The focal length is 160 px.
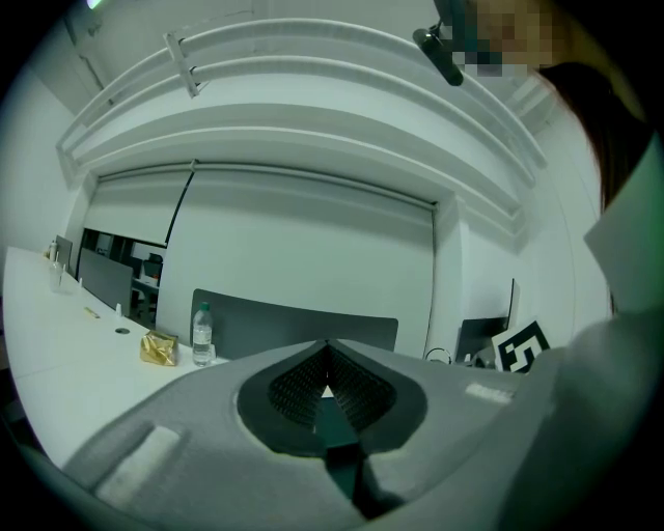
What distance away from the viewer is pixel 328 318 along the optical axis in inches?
21.67

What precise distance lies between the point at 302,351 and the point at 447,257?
1097mm

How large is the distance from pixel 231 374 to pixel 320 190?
1.002 m

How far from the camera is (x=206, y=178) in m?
0.829

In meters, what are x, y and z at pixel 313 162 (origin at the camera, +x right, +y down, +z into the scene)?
(-0.096, -0.611, 0.846)

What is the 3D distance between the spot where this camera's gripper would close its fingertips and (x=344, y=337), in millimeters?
496

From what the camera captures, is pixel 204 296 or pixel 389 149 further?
pixel 389 149

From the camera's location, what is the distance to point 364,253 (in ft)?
2.940

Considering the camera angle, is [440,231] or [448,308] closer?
[448,308]

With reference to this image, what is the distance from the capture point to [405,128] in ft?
2.361

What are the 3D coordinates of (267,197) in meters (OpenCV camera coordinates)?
(-0.377, -0.397, 0.866)

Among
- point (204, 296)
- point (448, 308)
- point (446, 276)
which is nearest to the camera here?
point (204, 296)

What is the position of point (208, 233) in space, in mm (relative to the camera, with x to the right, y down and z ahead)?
(-720, -174, 782)

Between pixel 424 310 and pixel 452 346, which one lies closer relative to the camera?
pixel 452 346

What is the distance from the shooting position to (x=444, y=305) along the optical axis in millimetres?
820

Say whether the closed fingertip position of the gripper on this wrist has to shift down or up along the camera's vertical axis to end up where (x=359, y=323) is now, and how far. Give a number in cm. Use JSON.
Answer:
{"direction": "down", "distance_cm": 17.4}

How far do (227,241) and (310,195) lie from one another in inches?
21.96

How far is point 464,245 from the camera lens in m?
0.777

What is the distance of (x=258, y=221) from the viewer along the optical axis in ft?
2.747

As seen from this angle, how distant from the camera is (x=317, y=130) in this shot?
76.8 centimetres

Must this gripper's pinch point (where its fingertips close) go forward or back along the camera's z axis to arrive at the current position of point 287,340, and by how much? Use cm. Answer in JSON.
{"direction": "forward", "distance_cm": 41.1}

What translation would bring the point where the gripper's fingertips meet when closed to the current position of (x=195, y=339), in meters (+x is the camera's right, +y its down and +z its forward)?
(-0.454, 0.202, 0.284)

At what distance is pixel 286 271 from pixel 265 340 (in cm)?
39.1

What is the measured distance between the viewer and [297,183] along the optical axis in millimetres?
908

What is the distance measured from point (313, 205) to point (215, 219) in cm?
60.7

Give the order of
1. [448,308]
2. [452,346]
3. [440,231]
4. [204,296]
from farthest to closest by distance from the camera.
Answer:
1. [440,231]
2. [448,308]
3. [452,346]
4. [204,296]

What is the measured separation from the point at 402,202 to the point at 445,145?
0.520 m
